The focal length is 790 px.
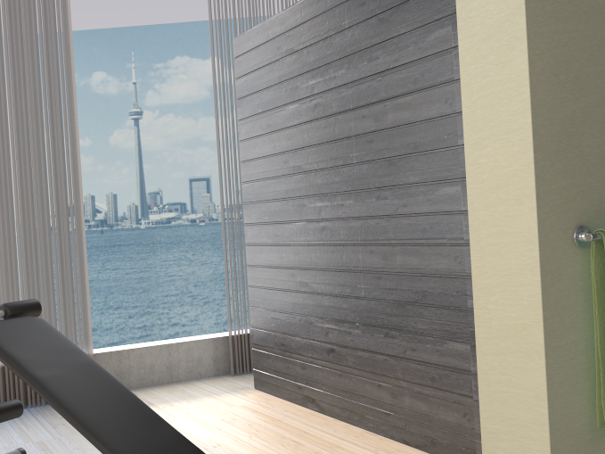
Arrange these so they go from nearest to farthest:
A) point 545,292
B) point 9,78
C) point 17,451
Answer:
1. point 545,292
2. point 17,451
3. point 9,78

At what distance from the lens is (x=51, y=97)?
4741 mm

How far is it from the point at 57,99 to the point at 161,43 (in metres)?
30.5

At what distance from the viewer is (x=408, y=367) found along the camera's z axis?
136 inches

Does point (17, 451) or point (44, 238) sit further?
point (44, 238)

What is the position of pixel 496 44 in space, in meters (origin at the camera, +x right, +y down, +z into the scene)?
(0.40, -0.38, 1.65)

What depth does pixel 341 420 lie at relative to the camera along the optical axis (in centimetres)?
396

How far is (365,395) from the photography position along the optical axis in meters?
3.76

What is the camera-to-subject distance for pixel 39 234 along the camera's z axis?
4678mm

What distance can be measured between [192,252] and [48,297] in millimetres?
29571

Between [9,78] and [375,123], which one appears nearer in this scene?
[375,123]

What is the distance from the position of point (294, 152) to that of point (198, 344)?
169 centimetres

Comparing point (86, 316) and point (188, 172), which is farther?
point (188, 172)

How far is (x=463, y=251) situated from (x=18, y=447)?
7.64 ft

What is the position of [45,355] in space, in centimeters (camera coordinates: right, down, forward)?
(-100, 50, 303)

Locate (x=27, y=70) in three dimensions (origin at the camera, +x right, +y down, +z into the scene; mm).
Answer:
(-1641, -935, 4642)

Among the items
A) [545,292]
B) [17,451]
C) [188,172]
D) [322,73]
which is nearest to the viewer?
[545,292]

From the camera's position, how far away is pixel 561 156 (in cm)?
162

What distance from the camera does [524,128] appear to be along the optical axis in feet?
5.24

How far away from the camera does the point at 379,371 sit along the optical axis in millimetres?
3649

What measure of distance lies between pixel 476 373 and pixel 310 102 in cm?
166

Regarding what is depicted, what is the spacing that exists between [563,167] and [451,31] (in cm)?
160

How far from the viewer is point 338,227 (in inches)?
153
